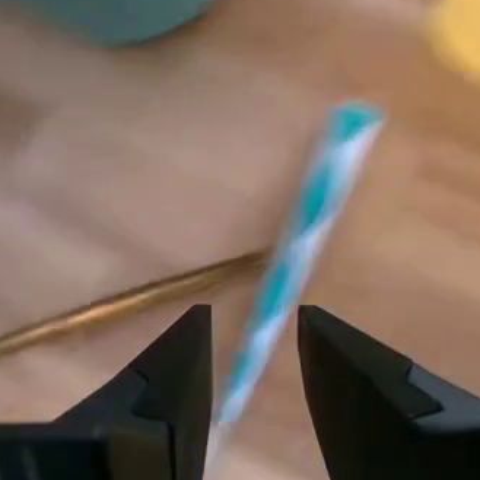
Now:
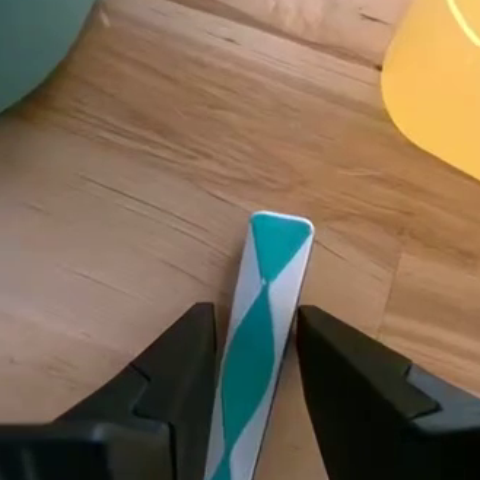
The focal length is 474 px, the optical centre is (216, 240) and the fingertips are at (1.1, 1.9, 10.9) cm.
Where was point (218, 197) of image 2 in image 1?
[311, 93]
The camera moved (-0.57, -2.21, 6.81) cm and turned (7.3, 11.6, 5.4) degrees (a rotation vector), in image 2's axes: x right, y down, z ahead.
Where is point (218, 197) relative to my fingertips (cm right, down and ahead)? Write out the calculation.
In image 1: (311, 93)
Lens distortion: small
With the camera's turn undone = (311, 93) rotated by (-7.3, -11.6, -5.4) degrees = (202, 156)
Shift in y = 156 - 197 = -41 px
Pixels from centre = 156 - 240 = -84 px
Depth = (focal length · move down - pixels from centre · move ahead) / shift = (474 · (-2.21) - (-84) · 6.81) / (-41) = (-1047.54 - (-572.04)) / (-41) = -475.5 / (-41) = 11.6 cm
Right of the camera = (x - centre x) · depth / focal length = (218 - 216) · 11.6 / 474 = 0.0 cm
Down from the camera = (y - centre y) · depth / focal length = (197 - 240) · 11.6 / 474 = -1.1 cm
Offset = (right, down, depth) - fingertips = (0.0, -1.1, 11.6) - (1.1, 1.9, 10.9) = (-1.1, -3.0, 0.7) cm
Would the fingertips close on that exact spot? no
